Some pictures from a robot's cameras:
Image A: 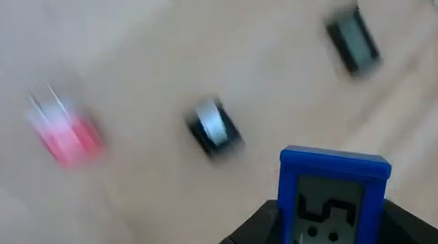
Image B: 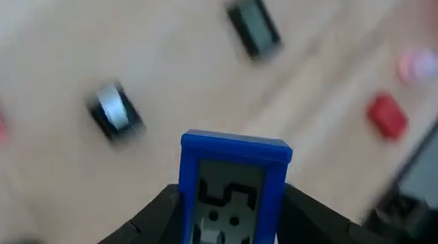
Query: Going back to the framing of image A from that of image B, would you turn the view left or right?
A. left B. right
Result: A. left
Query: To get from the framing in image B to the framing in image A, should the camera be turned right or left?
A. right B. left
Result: B. left
